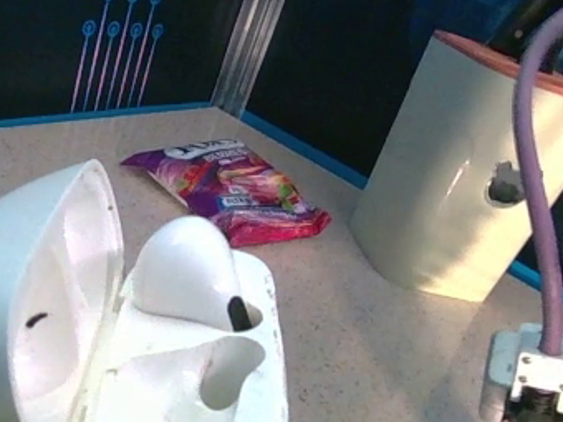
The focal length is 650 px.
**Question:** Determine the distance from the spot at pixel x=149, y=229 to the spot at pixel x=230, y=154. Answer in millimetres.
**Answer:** 130mm

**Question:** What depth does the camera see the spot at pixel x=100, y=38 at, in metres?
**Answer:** 0.691m

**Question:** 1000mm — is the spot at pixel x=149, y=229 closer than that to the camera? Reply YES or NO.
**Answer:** YES

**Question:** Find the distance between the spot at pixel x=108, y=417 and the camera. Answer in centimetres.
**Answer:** 6.1cm

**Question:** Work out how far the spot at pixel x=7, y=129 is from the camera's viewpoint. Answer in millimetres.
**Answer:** 583mm

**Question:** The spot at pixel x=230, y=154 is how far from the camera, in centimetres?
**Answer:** 61.3cm

